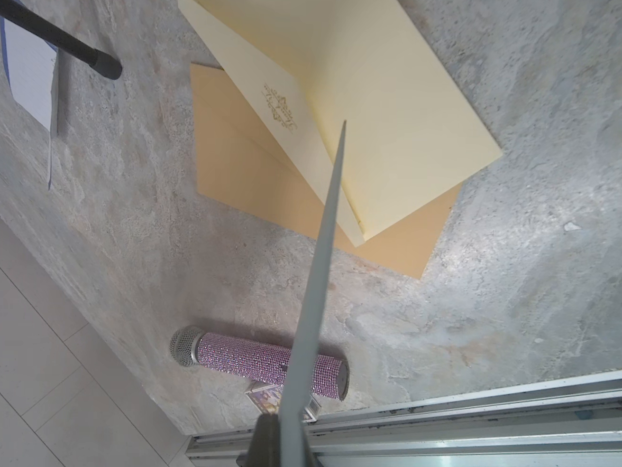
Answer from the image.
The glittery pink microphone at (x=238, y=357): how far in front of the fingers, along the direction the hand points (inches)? Counting only the direction the gripper points, the glittery pink microphone at (x=238, y=357) is ahead of the jaw tips by 8.3 inches.
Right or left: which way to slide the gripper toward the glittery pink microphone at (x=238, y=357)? To reach the glittery pink microphone at (x=238, y=357), the hand has to go left.
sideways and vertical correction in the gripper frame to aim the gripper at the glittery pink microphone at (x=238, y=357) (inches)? The sideways and vertical offset from the gripper's axis to the glittery pink microphone at (x=238, y=357) is 1.8 inches left and 7.3 inches down.
